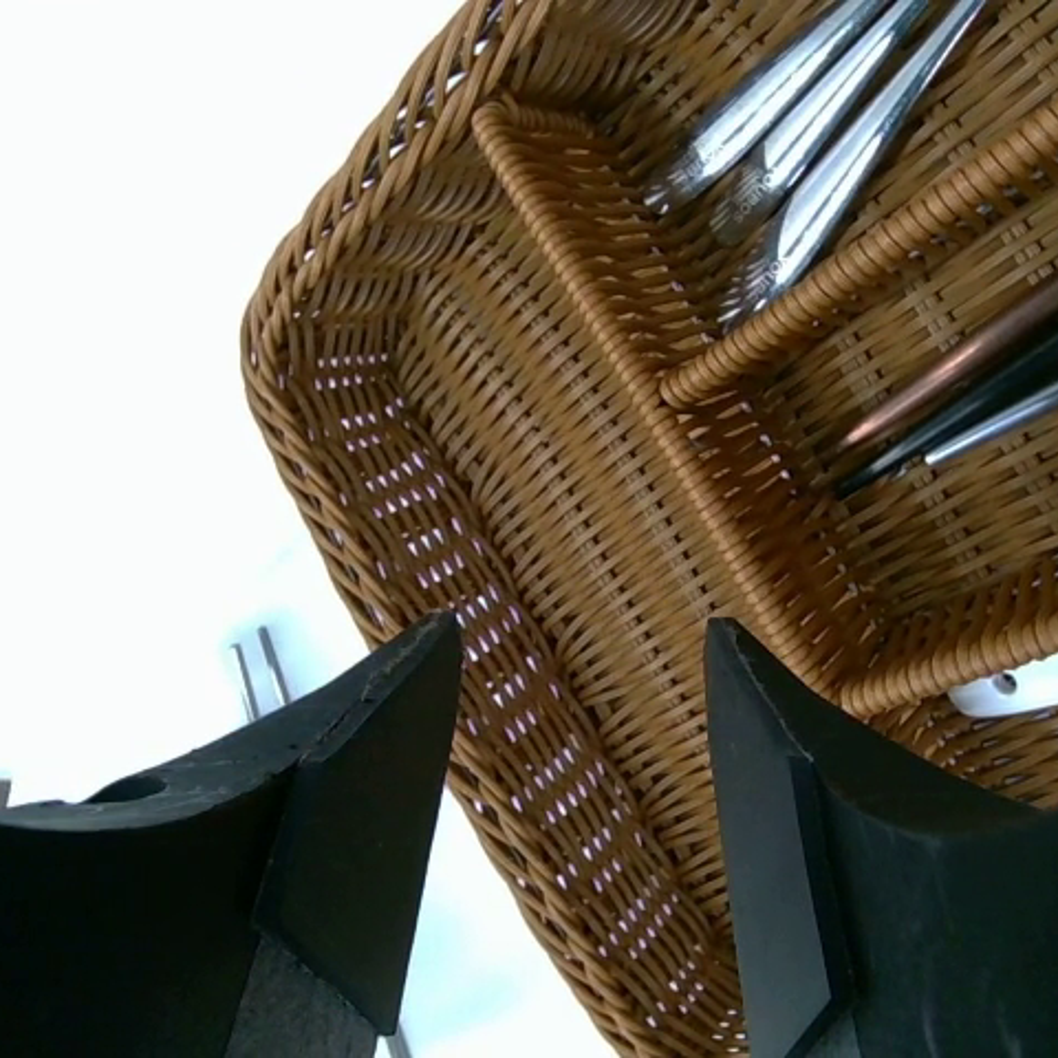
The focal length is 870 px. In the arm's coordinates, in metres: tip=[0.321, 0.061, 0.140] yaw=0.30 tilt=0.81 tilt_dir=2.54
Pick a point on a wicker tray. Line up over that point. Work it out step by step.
Wicker tray: pixel (521, 439)
Where the gripper would land: (746, 541)
Offset right in the picture: about -0.102 m
Offset up in the picture: about 0.009 m
Picture right, in the arm's axes = (cos(yaw), sin(yaw)) = (cos(0.30), sin(0.30)) = (0.955, 0.296)
Picture up, in the arm's axes = (-sin(yaw), cos(yaw)) = (-0.296, 0.955)
Move = offset right * picture right + offset up * picture up = -0.102 * (0.955, 0.296) + 0.009 * (-0.296, 0.955) = (-0.100, -0.022) m
Goal = tip + move = (0.321, 0.061) + (-0.100, -0.022) = (0.221, 0.039) m
Distance to move = sqrt((-0.100)^2 + (-0.022)^2) = 0.102 m
Already lined up (within 0.02 m)? 0.102 >= 0.02, so no
